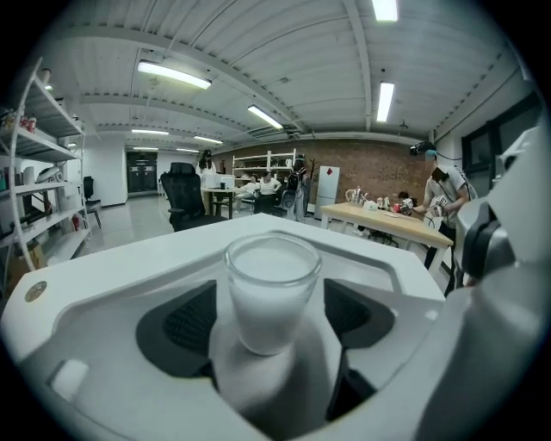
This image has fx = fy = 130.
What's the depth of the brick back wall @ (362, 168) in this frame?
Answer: approx. 2.4 m
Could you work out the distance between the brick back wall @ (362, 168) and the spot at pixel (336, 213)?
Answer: approx. 2.5 m
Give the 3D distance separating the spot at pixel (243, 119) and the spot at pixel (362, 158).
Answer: approx. 2.9 m
